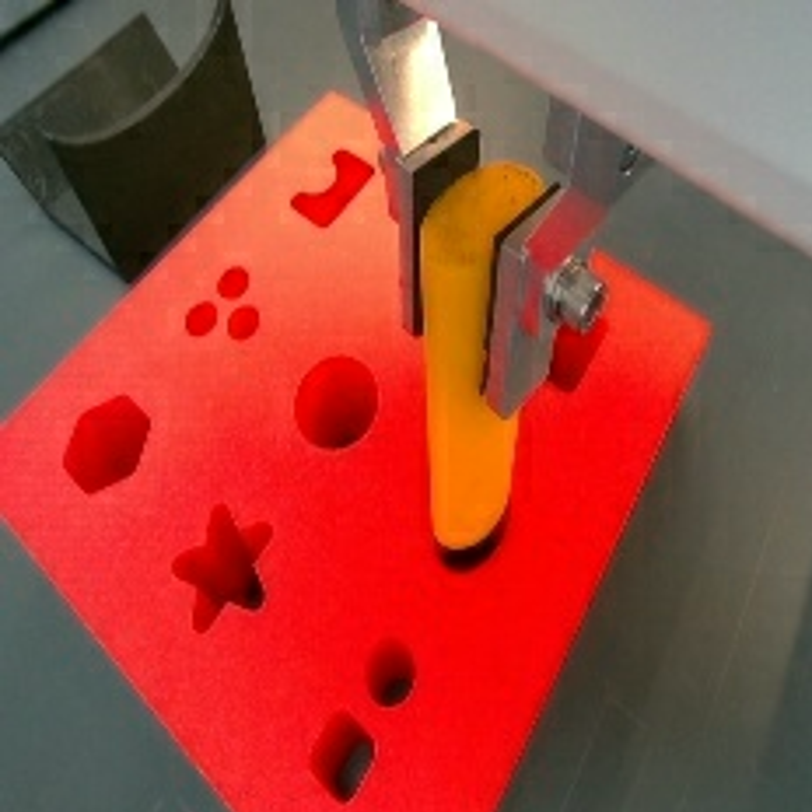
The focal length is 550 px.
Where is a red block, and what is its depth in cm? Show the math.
Pixel: (250, 544)
Edge pixels: (78, 350), (568, 641)
Size in the image = √((568 - 78)² + (641 - 350)²) = 570 px
True size ≈ 22.8 cm
Depth = focal length × true size / size in the image = 550 × 22.8 / 570 = 22.0 cm
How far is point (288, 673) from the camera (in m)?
0.19
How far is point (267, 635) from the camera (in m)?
0.19
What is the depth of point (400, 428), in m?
0.23
